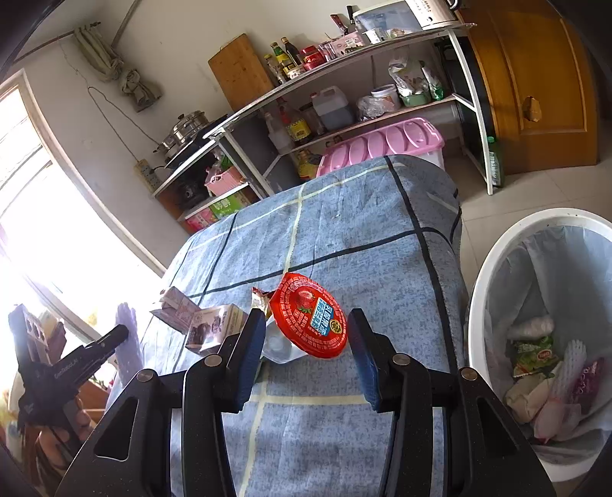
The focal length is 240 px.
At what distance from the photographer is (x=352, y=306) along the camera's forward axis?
0.667 feet

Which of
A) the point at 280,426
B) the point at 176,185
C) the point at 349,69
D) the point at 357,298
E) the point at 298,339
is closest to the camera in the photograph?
the point at 298,339

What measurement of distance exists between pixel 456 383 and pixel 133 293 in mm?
1846

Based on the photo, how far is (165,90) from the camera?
111.1 centimetres

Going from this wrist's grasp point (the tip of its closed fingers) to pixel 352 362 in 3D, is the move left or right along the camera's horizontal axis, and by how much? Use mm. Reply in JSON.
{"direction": "right", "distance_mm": 36}

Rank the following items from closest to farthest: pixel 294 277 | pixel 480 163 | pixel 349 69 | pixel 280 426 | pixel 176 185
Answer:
pixel 294 277
pixel 280 426
pixel 480 163
pixel 349 69
pixel 176 185

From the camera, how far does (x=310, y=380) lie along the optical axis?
174 millimetres

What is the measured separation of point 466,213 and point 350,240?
0.845m

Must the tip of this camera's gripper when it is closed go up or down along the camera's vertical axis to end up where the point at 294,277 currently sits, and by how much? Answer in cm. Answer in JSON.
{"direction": "up", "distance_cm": 2.6}

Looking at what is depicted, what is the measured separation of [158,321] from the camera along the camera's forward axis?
38.2cm

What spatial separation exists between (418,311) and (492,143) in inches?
39.03

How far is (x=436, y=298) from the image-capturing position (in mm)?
162

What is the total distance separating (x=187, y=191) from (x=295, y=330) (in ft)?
4.835

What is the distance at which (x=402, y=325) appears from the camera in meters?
0.164

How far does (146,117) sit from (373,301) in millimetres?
1848

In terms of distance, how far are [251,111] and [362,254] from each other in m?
0.918

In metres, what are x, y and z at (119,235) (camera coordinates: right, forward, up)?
(-1.126, 1.106, 0.132)

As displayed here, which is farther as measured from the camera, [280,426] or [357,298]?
[357,298]

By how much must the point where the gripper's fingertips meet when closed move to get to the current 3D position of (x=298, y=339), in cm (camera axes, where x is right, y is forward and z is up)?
(-0.4, -3.0, 0.0)

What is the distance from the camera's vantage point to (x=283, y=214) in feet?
1.291

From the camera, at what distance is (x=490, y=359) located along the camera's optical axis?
0.122 metres

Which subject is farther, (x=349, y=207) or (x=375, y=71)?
(x=375, y=71)

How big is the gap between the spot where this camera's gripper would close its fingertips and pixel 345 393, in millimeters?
75

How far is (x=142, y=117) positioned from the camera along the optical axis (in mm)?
1139

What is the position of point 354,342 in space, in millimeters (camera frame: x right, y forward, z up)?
(23, 101, -39)

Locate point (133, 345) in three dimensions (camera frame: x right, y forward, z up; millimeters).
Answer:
(-193, 200, -99)
